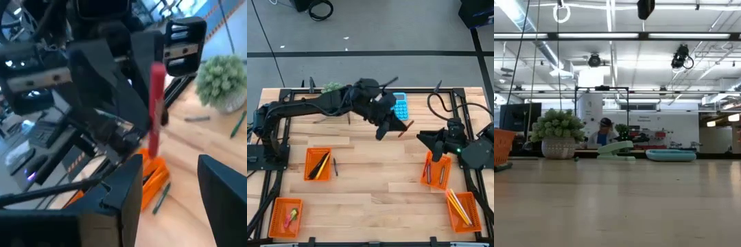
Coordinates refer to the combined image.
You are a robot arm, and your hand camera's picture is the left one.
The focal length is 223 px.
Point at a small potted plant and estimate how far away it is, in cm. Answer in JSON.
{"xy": [222, 82], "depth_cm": 53.3}
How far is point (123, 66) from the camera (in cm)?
19.6
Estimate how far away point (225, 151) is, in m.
0.536
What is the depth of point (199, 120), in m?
0.665
